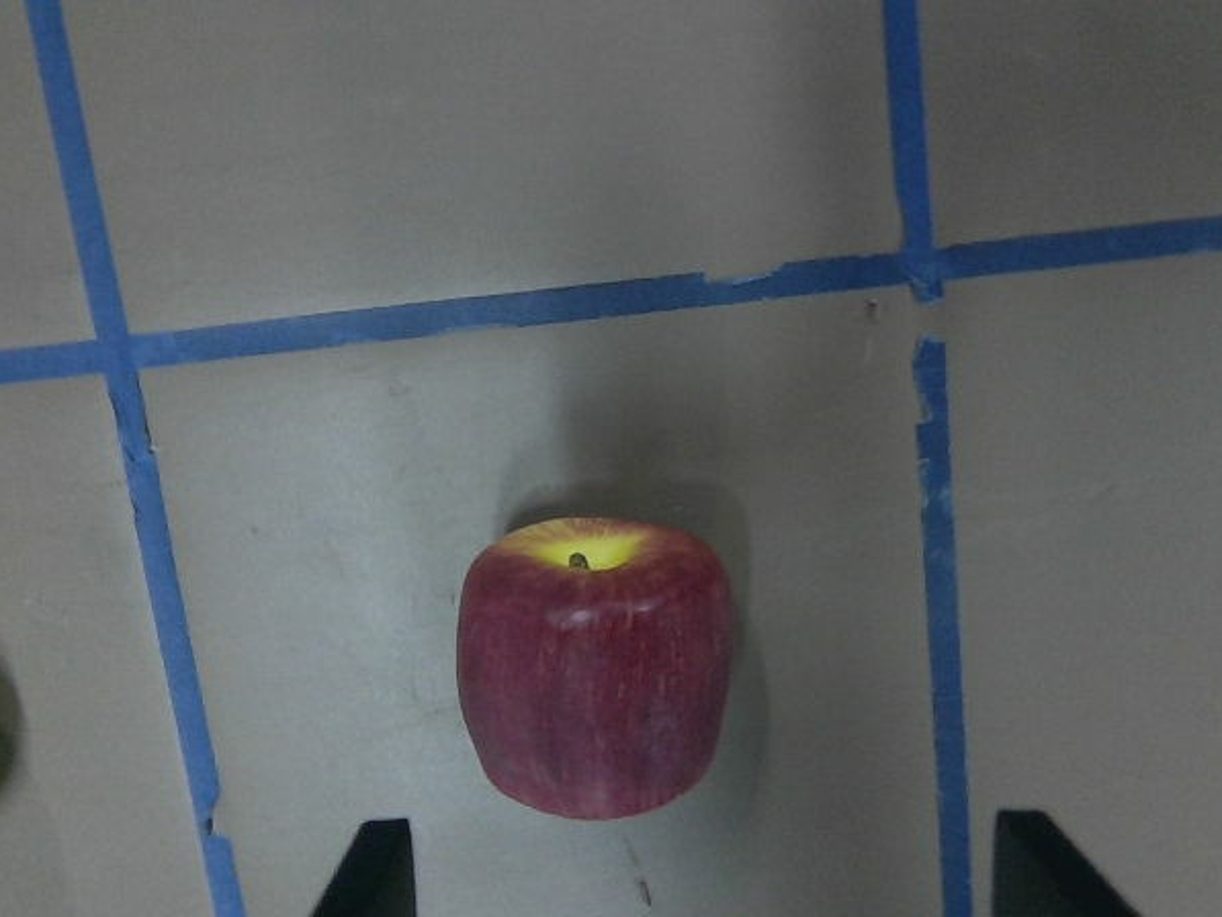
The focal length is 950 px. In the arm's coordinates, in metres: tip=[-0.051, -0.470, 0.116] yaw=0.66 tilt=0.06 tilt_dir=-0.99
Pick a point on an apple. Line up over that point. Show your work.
Apple: pixel (592, 660)
Going straight down, the gripper lands at: (677, 677)
Error right in the image ≈ -0.020 m
Error up in the image ≈ 0.007 m
Image right, in the arm's axes = (cos(yaw), sin(yaw)) = (cos(0.66), sin(0.66)) = (0.790, 0.613)
Image up, in the arm's axes = (-sin(yaw), cos(yaw)) = (-0.613, 0.790)
Move = error right × image right + error up × image up = -0.020 × (0.790, 0.613) + 0.007 × (-0.613, 0.790) = (-0.020, -0.007) m
Goal = tip + move = (-0.051, -0.470) + (-0.020, -0.007) = (-0.071, -0.477) m
Distance to move = √((-0.020)² + (-0.007)²) = 0.021 m
Lined up already (within 0.02 m)? 0.021 ≥ 0.02, so no
